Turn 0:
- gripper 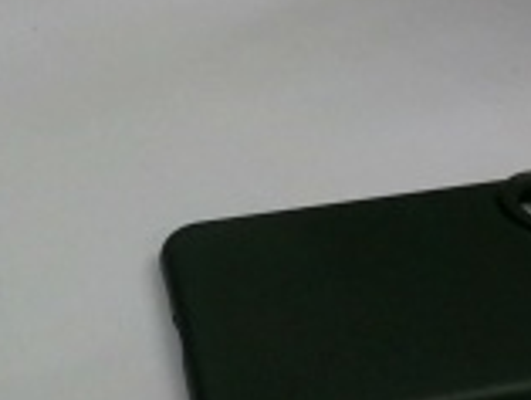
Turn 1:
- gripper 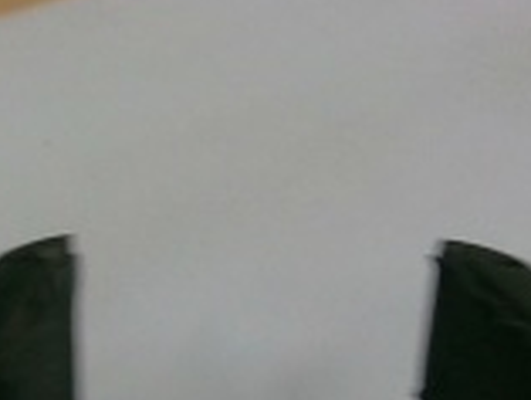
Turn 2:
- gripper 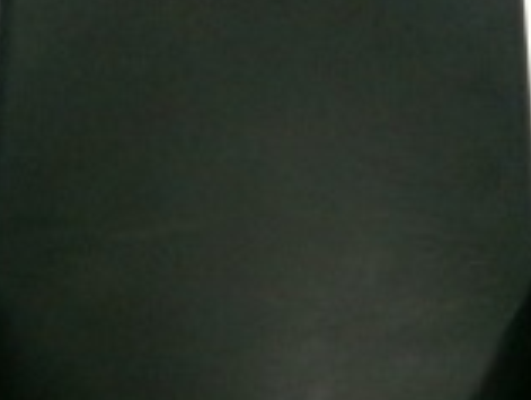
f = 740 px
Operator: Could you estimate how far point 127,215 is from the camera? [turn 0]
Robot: Around 233 mm
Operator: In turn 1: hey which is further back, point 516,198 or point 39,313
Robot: Point 516,198
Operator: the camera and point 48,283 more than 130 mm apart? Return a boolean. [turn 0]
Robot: True
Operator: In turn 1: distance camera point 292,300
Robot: Around 221 mm
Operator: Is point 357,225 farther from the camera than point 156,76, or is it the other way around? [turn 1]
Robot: Point 156,76
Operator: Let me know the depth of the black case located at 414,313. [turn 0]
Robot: Around 194 mm
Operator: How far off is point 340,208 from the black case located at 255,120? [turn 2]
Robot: Around 16 mm
